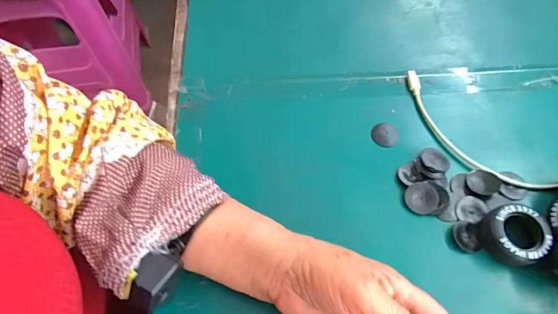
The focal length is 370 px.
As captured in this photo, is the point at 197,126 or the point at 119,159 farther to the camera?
the point at 197,126

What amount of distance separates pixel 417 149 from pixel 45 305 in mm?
319

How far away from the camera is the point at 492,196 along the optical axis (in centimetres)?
33.8

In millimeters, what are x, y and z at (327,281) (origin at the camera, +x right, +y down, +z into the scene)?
(29, 75, 225)

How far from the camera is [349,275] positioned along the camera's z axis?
0.224 meters

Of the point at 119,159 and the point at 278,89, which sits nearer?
the point at 119,159

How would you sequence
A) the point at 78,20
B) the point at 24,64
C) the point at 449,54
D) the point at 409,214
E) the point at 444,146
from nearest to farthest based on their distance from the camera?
the point at 24,64 < the point at 409,214 < the point at 444,146 < the point at 449,54 < the point at 78,20

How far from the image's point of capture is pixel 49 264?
208 mm

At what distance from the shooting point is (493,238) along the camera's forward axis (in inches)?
12.11

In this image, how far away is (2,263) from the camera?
0.181 metres

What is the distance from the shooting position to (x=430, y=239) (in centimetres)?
32.4

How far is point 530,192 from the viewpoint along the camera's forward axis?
1.131 feet

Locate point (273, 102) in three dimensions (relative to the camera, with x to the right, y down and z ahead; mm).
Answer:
(-6, -57, 391)

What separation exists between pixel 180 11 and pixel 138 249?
0.326 m

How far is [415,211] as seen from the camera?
0.333 metres

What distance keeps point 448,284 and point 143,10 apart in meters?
1.661

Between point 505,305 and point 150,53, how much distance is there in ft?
5.159

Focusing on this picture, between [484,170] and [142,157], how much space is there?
0.305m

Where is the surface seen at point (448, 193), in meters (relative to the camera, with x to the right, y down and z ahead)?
(0.153, 0.033, 0.335)

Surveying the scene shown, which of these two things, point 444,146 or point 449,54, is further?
point 449,54

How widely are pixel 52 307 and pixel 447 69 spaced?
0.419 m

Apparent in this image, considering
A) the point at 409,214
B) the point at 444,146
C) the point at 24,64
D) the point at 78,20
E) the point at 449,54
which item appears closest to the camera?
the point at 24,64

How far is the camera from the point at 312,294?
233mm
